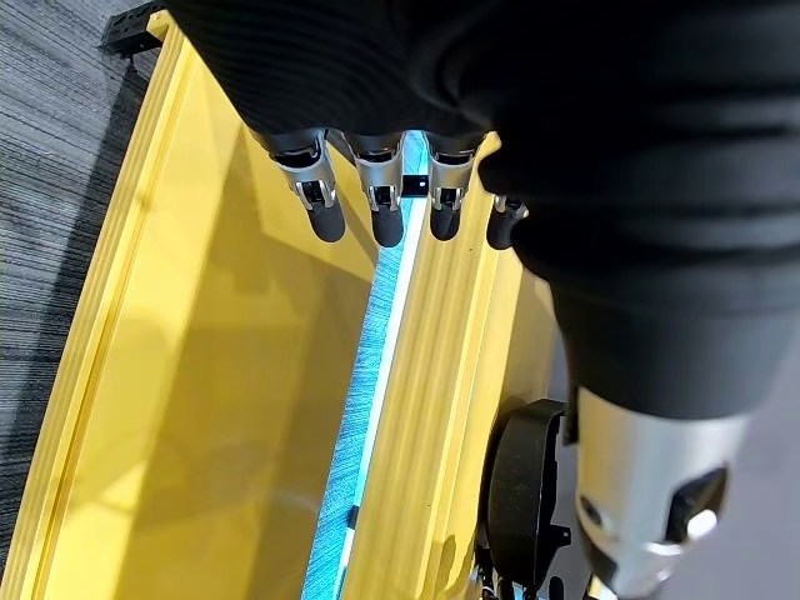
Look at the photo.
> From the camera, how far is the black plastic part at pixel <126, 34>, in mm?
Maybe 460 mm.
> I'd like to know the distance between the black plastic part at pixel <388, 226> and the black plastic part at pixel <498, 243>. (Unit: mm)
approx 45 mm
